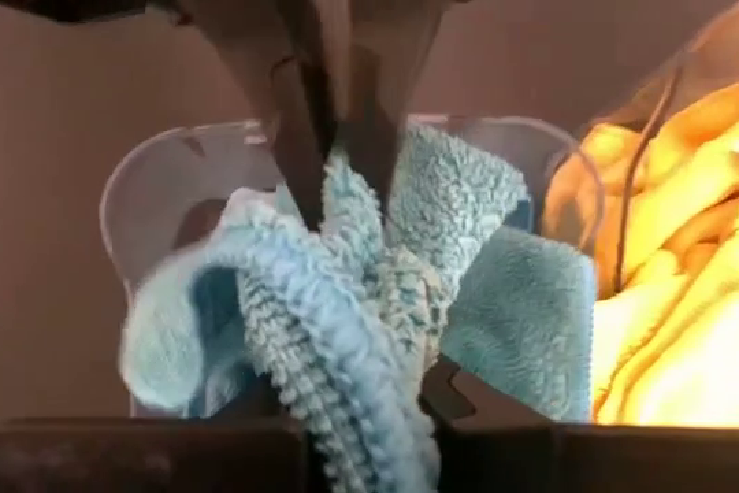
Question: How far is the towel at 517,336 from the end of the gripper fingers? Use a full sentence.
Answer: The towel at 517,336 is located 63 mm from the end effector's fingertips.

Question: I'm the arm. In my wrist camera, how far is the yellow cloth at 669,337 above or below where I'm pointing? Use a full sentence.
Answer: In the wrist view, the vertical jog that puts the tool tip in line with the yellow cloth at 669,337 is 32 mm down.

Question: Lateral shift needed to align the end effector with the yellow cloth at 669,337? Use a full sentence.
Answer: Centering the tool tip on the yellow cloth at 669,337 calls for a sideways translation of 122 mm right.

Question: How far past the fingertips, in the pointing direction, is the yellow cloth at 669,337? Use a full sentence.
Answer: Only counting the approach direction, the yellow cloth at 669,337 is forward of the fingertip plane by 45 mm.

